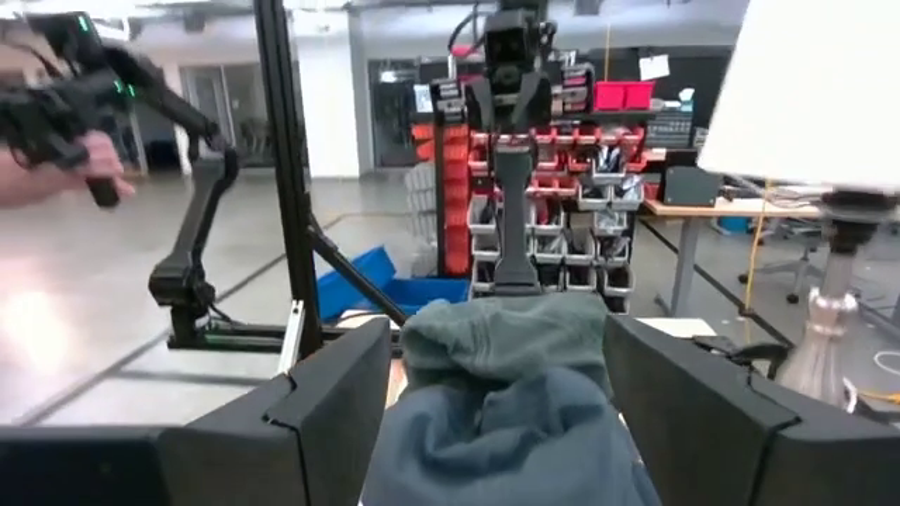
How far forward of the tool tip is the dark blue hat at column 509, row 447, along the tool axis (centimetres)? ~10.9 cm
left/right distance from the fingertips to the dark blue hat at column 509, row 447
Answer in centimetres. 2.3 cm to the right
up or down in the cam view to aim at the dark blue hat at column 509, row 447 down
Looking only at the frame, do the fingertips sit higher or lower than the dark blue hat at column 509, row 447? higher
